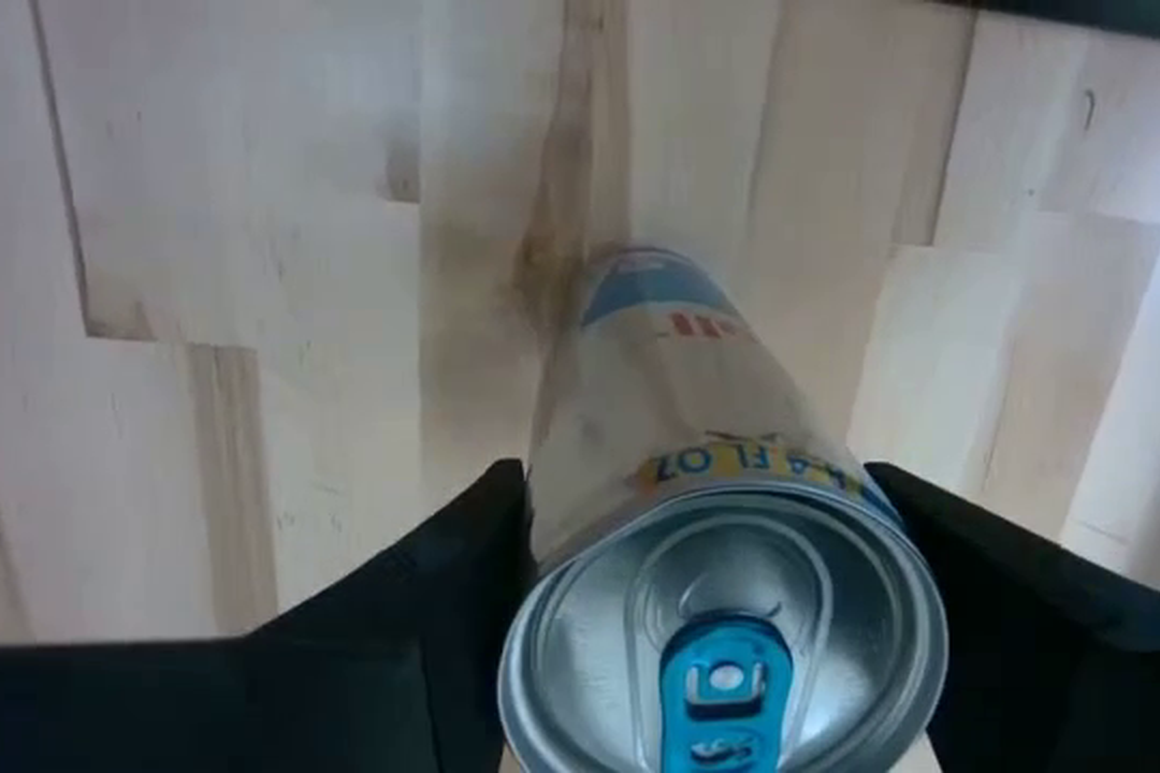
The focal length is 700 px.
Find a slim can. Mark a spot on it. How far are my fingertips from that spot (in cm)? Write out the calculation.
Where the fingertips would meet: pixel (721, 497), depth ≈ 10.9 cm
Slim can: pixel (712, 580), depth ≈ 8.1 cm
Ahead = object depth - fingertip depth = 8.1 - 10.9 = -2.8 cm
Right of the fingertips ≈ -0.4 cm
Down from the fingertips ≈ 0.5 cm
Total distance = √(ahead² + right² + down²) = √((-2.8)² + (-0.4)² + 0.5²) = 2.9 cm
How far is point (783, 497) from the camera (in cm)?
7.8
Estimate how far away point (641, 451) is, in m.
0.084
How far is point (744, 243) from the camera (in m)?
0.201
